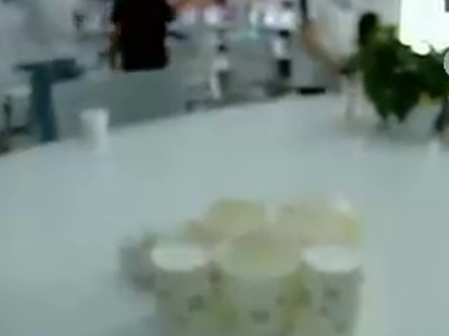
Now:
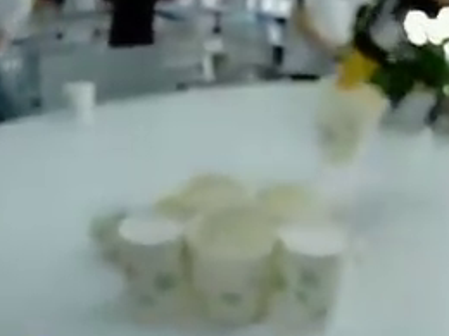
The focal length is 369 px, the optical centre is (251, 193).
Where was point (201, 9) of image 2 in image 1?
[205, 27]
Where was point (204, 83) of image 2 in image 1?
[213, 102]
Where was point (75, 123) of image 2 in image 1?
[93, 150]
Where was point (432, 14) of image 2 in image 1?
moved
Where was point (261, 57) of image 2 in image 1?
[267, 72]
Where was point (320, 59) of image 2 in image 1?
[325, 72]
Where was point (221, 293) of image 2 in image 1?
[250, 312]
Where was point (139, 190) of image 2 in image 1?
[160, 214]
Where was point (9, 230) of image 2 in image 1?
[36, 257]
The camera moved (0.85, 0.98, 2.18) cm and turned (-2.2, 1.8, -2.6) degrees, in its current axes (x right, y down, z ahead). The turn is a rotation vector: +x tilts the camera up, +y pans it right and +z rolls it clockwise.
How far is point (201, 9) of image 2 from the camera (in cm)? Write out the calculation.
In image 1: (205, 27)
Lens distortion: too large to triangulate
Depth ≈ 492.4 cm
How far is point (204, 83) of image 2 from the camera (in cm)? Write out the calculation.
In image 1: (213, 102)
Lens distortion: small
Without the rotation = (213, 102) rotated by (2.2, -1.8, 2.6) degrees = (205, 85)
Parallax in y = 85 - 83 = 2 px, too small to triangulate
Depth ≈ 309.9 cm
